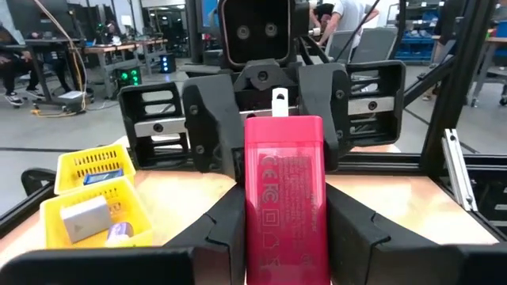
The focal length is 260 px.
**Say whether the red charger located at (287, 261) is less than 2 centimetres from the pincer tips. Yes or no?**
No

